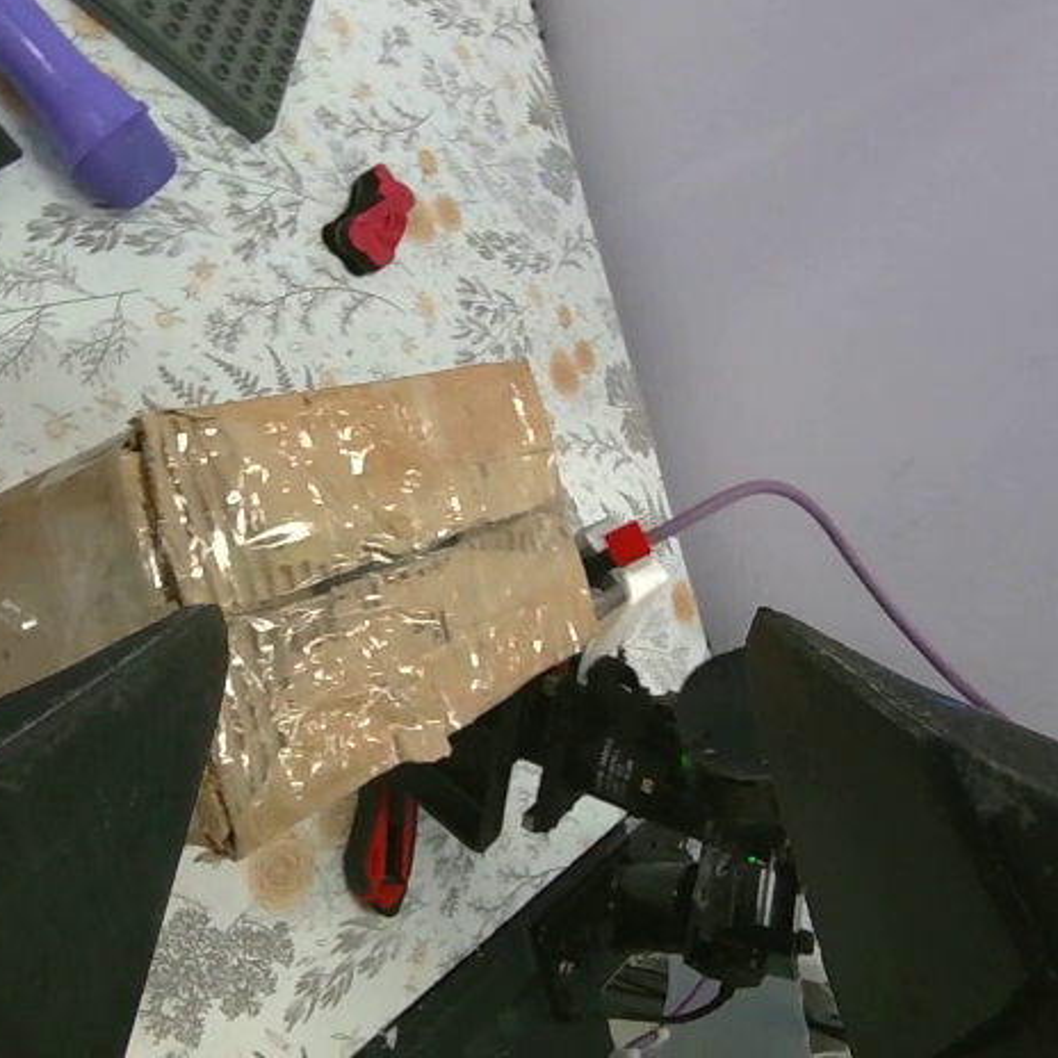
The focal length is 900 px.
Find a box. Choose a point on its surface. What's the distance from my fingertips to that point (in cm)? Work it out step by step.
Where the fingertips would meet: at (487, 627), depth ≈ 14.9 cm
Box: at (379, 532), depth ≈ 25.5 cm
Ahead = object depth − fingertip depth = 25.5 − 14.9 = 10.6 cm
Right of the fingertips ≈ -3.2 cm
Down from the fingertips ≈ -1.4 cm
Straight-line distance = √(ahead² + right² + down²) = √(10.6² + (-3.2)² + (-1.4)²) = 11.2 cm
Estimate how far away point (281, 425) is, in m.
0.24
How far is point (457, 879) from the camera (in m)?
0.54
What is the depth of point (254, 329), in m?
0.51
